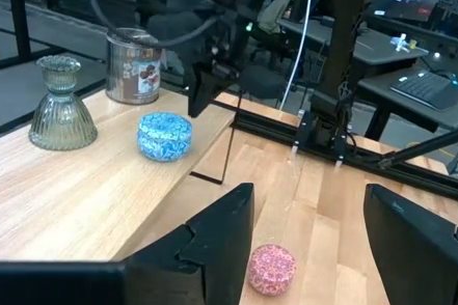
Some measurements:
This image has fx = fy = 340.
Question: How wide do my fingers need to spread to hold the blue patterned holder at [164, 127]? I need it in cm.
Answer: Approx. 5.9 cm.

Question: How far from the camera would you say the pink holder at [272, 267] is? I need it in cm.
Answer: Approx. 44.0 cm.

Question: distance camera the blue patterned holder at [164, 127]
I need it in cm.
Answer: Approx. 39.0 cm.

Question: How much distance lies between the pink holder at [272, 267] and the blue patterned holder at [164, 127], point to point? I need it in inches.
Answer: Approx. 8.9 in.

